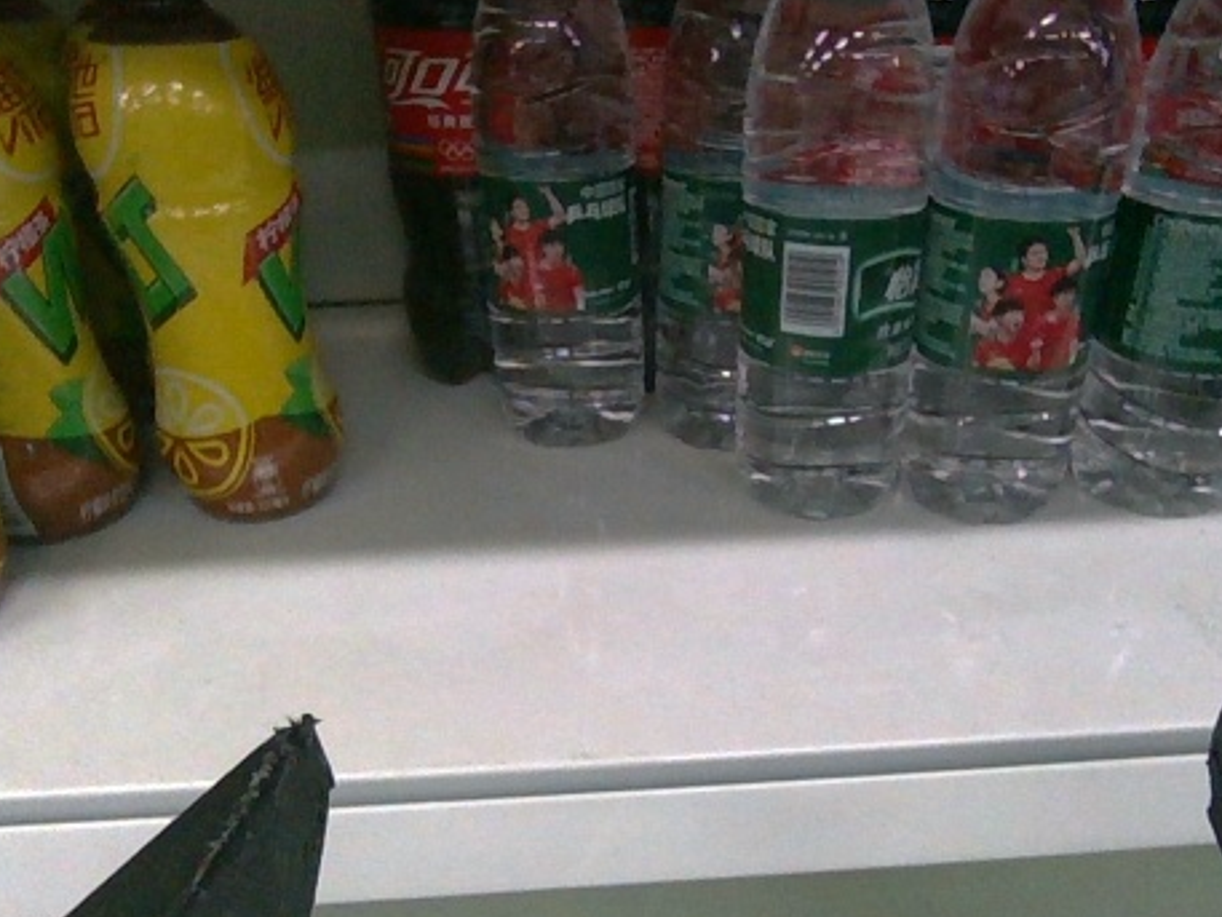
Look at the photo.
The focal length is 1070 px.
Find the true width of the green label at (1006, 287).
5.3 cm
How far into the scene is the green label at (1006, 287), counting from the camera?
34.9 cm
